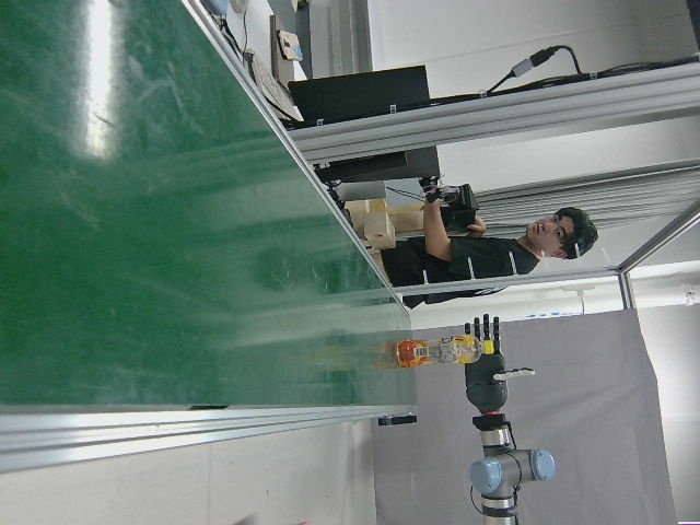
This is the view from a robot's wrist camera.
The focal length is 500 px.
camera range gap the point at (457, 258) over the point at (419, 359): 80 cm
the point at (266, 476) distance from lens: 86 cm
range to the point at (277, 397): 40 cm
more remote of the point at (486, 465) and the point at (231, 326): The point at (486, 465)
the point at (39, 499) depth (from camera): 42 cm
